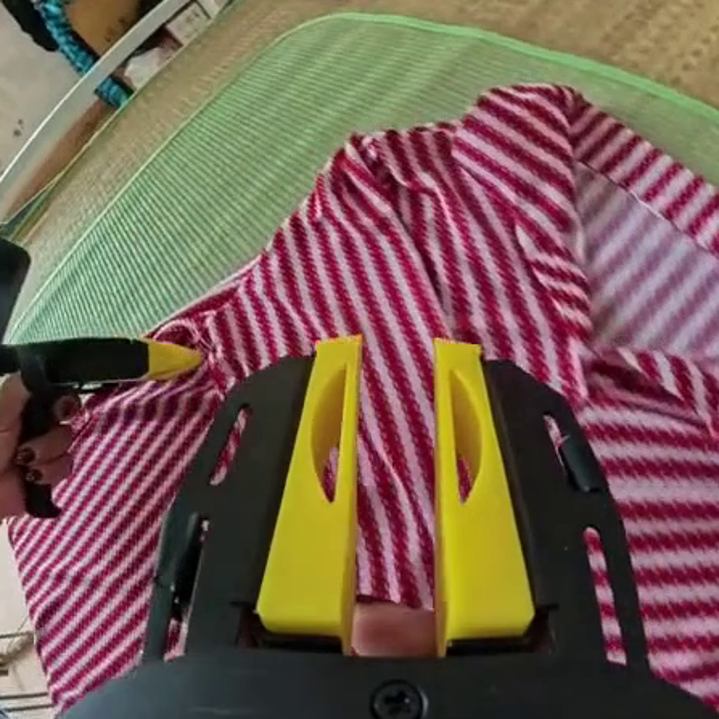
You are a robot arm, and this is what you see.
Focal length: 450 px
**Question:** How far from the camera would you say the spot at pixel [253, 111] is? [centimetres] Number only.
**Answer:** 41.5

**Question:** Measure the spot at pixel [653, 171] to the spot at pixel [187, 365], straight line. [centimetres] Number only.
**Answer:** 29.9

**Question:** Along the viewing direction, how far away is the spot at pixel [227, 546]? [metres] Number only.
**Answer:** 0.070

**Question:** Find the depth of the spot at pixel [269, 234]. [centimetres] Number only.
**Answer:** 33.1

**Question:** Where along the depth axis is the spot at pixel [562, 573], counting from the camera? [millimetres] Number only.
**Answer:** 63

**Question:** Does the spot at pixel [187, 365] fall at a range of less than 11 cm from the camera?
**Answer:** No.

